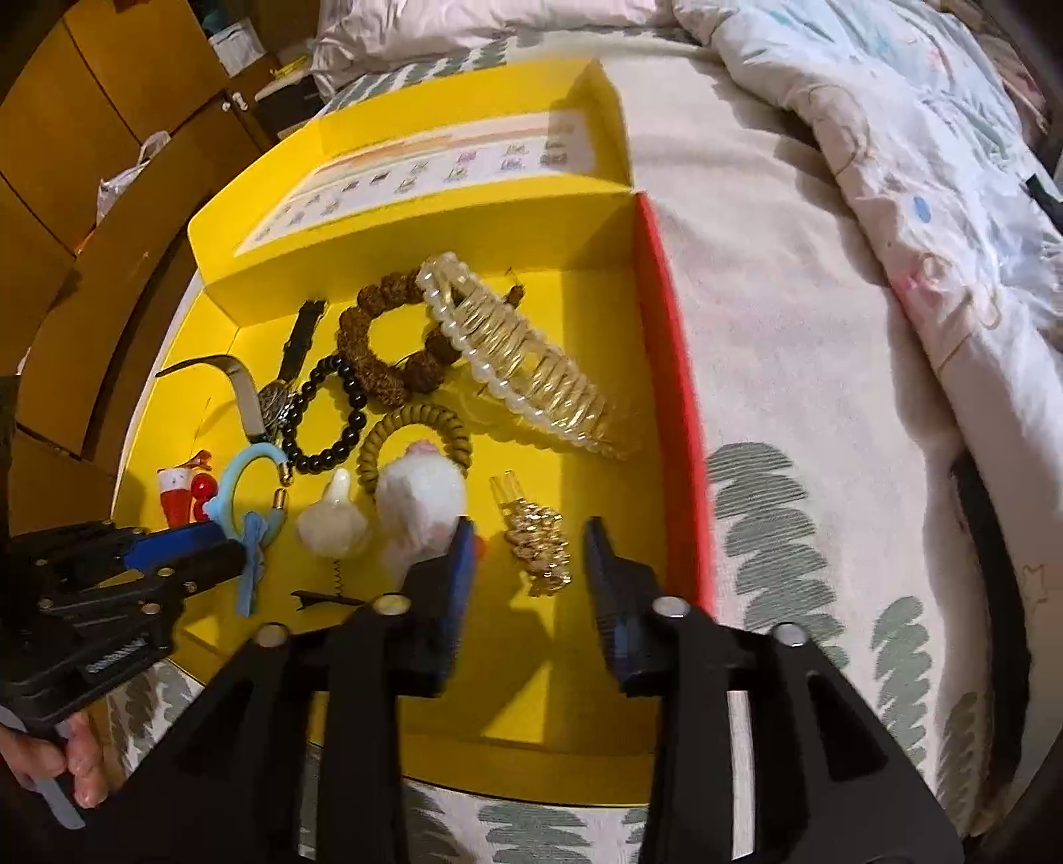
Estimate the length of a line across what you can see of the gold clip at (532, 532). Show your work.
Physical size ≈ 2.4 cm
Opposite edges: (505, 540), (562, 524)
Apparent size = √((562 − 505)² + (540 − 524)²) = 59 px
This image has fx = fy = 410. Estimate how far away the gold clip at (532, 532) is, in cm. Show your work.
Depth = focal length × physical size / apparent size = 410 × 2.4 / 59 = 16.7 cm
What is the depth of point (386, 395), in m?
0.189
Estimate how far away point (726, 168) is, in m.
0.245
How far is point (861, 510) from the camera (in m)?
0.147
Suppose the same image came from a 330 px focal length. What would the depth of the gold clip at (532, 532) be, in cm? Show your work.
Depth = focal length × physical size / apparent size = 330 × 2.4 / 59 = 13.4 cm
